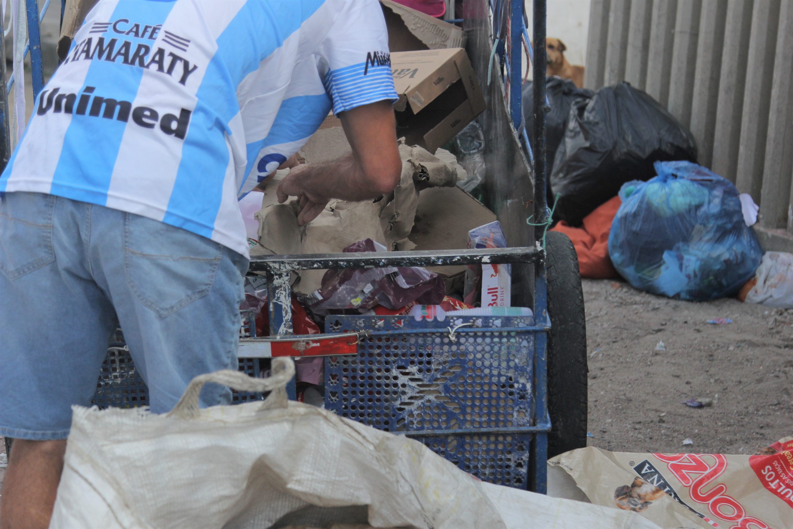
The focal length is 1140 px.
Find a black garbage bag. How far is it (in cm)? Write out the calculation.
Position in the image: (614, 147)
Edge pixels: (554, 193), (664, 109)
Span in pixels = √((664 - 554)² + (193 - 109)²) = 138 px
Actual span ≈ 49.1 cm
Distance from the camera = focal length × actual span / span in pixels = 1140 × 49.1 / 138 = 405.6 cm
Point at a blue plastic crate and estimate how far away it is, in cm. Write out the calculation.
Position in the image: (442, 387)
Edge pixels: (328, 330), (530, 419)
Span in pixels = √((530 - 328)² + (419 - 330)²) = 221 px
Actual span ≈ 41.1 cm
Distance from the camera = focal length × actual span / span in pixels = 1140 × 41.1 / 221 = 212.0 cm
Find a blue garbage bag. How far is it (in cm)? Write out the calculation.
Position in the image: (683, 234)
Edge pixels: (621, 205), (755, 269)
Span in pixels = √((755 - 621)² + (269 - 205)²) = 148 px
Actual span ≈ 48.5 cm
Distance from the camera = focal length × actual span / span in pixels = 1140 × 48.5 / 148 = 373.6 cm
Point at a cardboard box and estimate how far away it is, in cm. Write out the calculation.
Position in the image: (447, 227)
Edge pixels: (446, 293), (449, 187)
Span in pixels = √((449 - 446)² + (293 - 187)²) = 106 px
Actual span ≈ 24.6 cm
Distance from the camera = focal length × actual span / span in pixels = 1140 × 24.6 / 106 = 264.6 cm
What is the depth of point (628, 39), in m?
4.65
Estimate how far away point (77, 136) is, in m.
1.76
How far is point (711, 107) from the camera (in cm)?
418.4
